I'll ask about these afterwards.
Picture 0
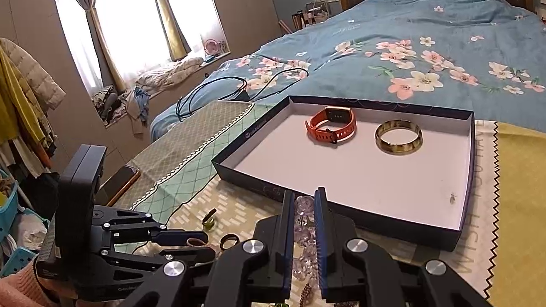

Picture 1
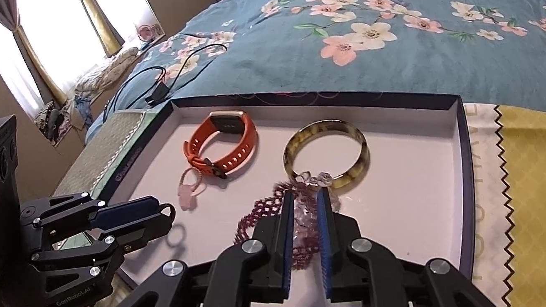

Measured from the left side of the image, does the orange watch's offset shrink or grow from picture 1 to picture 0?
grow
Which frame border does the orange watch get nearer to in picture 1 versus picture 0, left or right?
left
